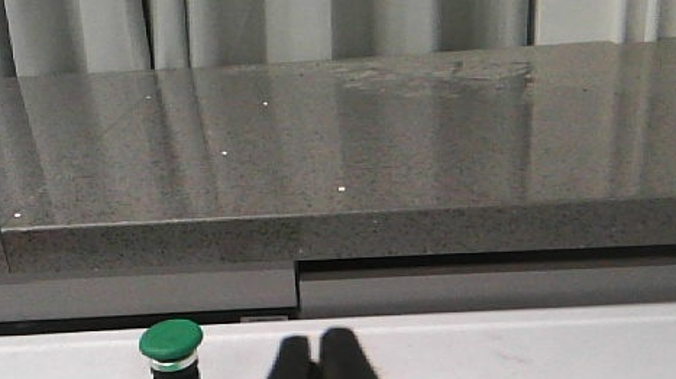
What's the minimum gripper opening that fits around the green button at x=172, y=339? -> 1.5 in
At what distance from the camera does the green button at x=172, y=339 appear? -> 16.9 in
